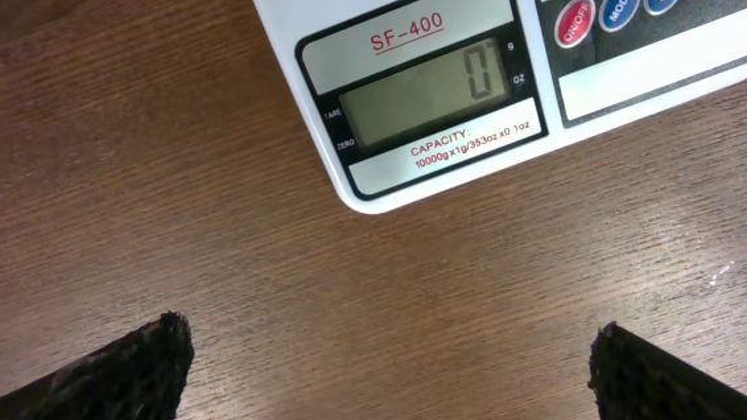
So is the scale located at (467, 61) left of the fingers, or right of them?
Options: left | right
right
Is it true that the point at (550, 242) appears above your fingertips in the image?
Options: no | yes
yes
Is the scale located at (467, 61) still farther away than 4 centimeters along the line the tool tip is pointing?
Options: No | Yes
Yes
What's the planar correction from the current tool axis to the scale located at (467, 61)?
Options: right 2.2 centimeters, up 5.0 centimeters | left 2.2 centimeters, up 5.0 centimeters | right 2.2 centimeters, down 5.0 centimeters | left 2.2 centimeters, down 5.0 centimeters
right 2.2 centimeters, up 5.0 centimeters
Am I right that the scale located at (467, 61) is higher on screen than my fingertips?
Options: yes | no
yes
